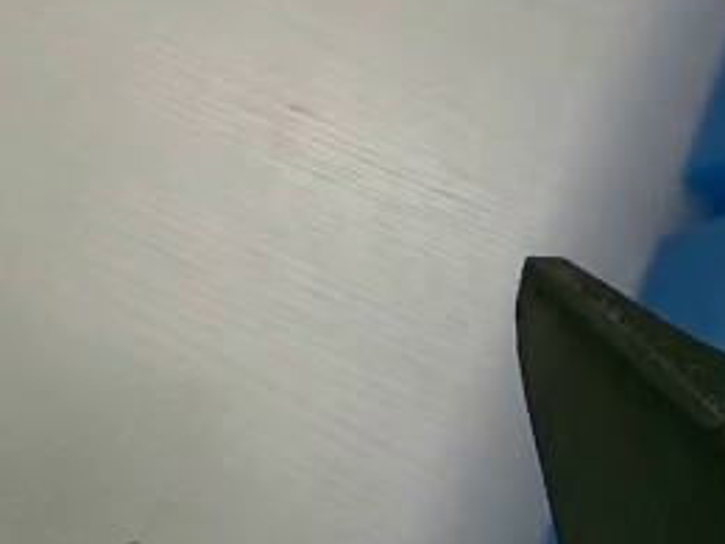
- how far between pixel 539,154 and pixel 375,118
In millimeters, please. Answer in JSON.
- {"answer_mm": 68}
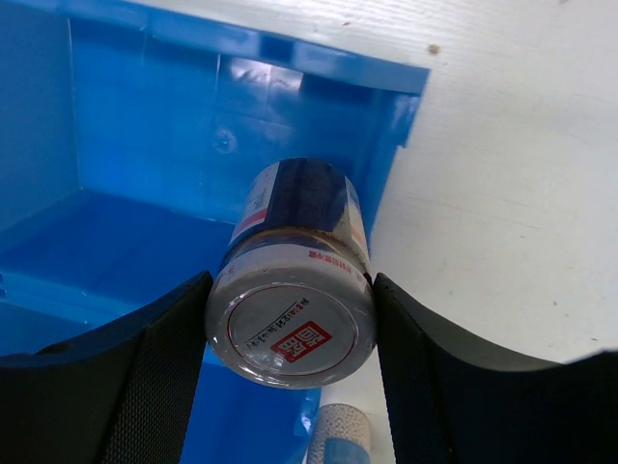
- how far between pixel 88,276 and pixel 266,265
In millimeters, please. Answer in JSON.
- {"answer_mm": 145}
